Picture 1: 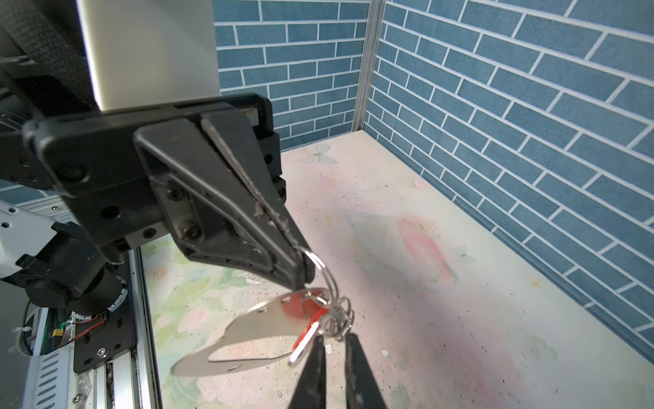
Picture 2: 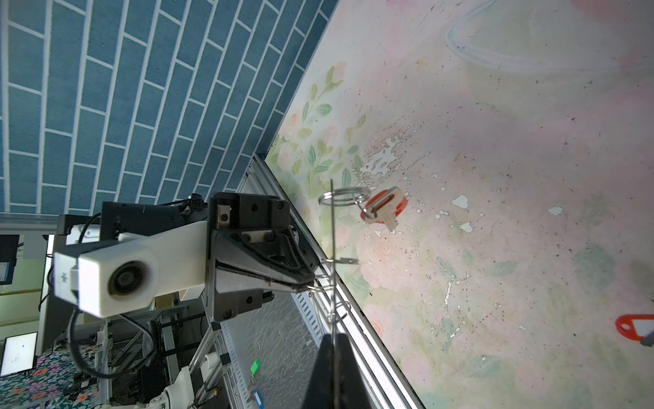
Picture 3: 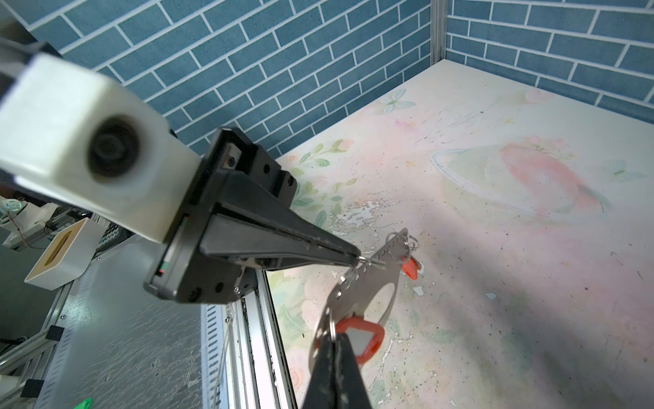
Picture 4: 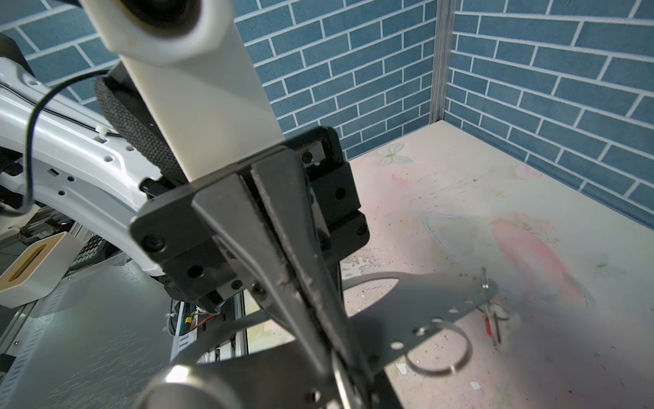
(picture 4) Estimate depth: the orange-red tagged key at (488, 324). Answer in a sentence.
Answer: The orange-red tagged key at (488, 324) sits about 35.4 centimeters away.
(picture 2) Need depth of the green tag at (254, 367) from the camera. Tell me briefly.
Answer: Around 63.4 centimeters.
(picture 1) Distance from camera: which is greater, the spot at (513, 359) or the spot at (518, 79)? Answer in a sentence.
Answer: That would be the spot at (518, 79).
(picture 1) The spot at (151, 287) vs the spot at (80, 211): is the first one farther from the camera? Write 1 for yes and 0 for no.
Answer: 1
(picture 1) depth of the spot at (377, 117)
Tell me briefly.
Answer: Somewhere near 81.0 centimeters.
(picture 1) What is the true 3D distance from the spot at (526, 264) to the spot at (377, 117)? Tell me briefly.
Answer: Close to 58.3 centimeters.
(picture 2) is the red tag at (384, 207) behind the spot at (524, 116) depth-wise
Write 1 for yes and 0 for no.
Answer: 1
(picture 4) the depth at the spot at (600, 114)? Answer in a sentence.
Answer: The depth is 41.8 centimeters.
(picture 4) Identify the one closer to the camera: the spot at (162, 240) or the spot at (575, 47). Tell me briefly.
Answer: The spot at (162, 240), by the look of it.
